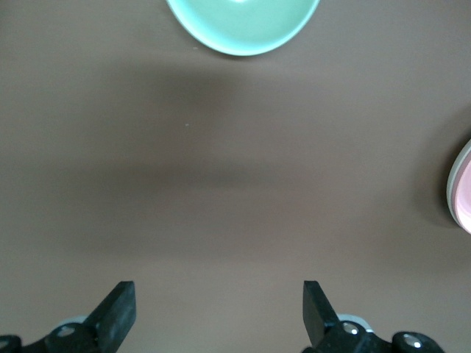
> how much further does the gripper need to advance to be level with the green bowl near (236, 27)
5.1 in
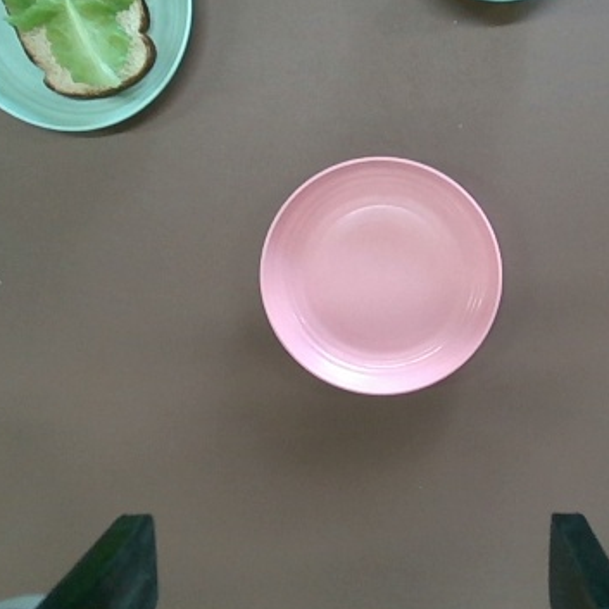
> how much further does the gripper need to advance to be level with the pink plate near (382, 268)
16.1 in
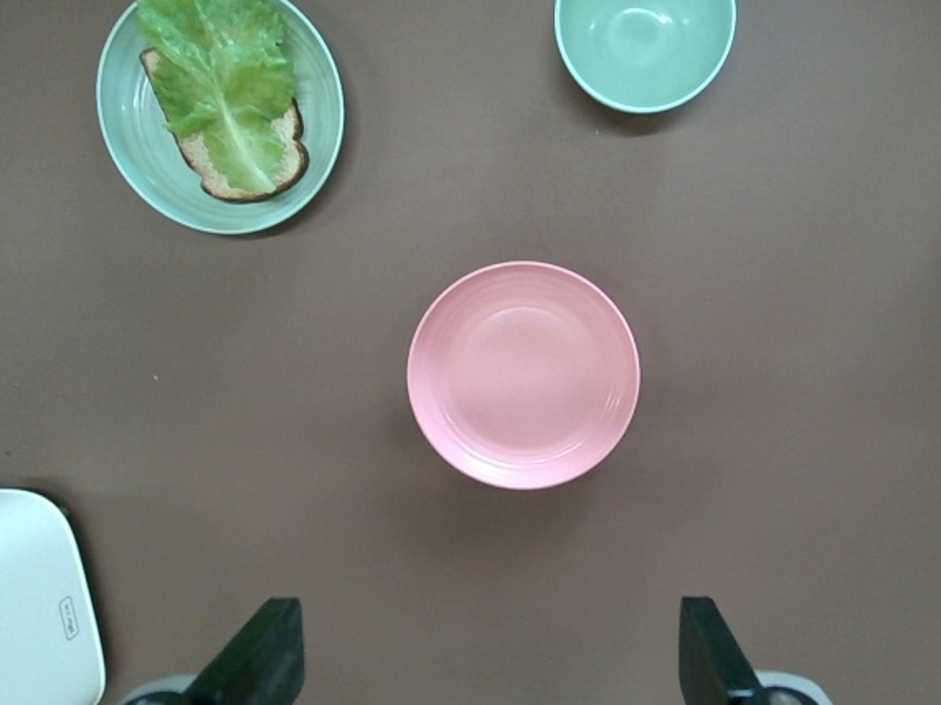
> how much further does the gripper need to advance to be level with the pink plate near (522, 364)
16.0 in
